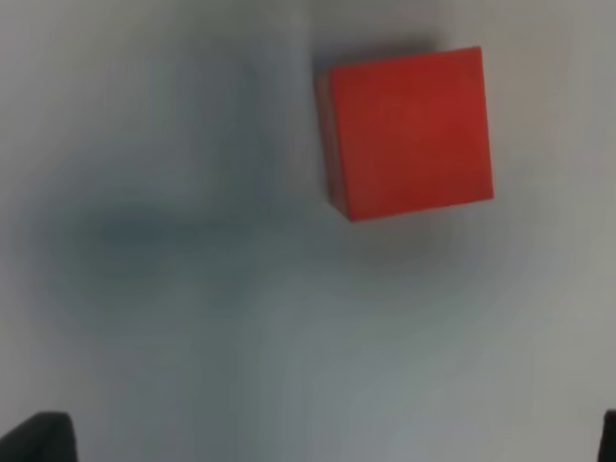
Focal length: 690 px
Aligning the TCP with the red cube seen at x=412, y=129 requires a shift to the right.
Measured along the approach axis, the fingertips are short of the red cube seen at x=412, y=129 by 7.5 centimetres.
